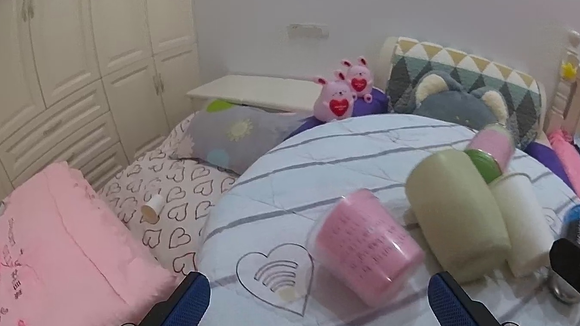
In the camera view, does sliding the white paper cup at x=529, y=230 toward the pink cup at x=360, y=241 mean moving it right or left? Left.
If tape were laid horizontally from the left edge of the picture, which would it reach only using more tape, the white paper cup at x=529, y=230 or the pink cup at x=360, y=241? The white paper cup.
